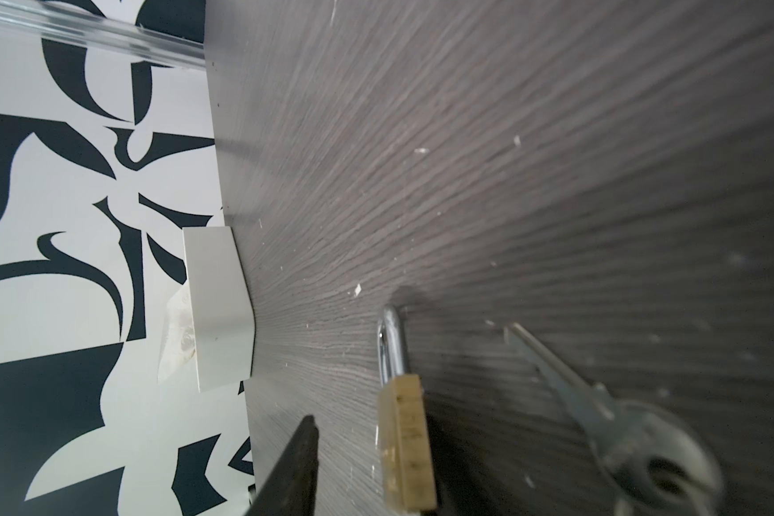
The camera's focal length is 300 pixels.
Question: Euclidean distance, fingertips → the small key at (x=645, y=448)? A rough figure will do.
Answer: 7 cm

